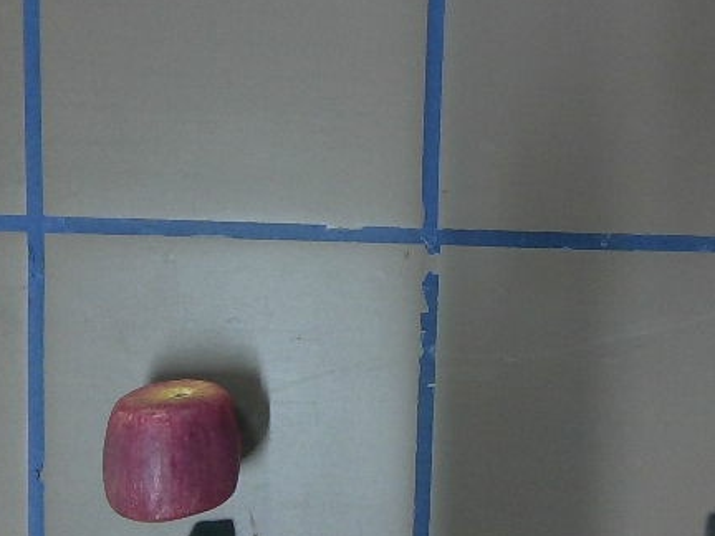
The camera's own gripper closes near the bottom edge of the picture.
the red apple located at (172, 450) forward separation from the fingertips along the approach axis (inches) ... 9.4
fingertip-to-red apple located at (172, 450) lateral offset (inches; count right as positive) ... -5.4
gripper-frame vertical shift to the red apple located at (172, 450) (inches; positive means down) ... 2.8
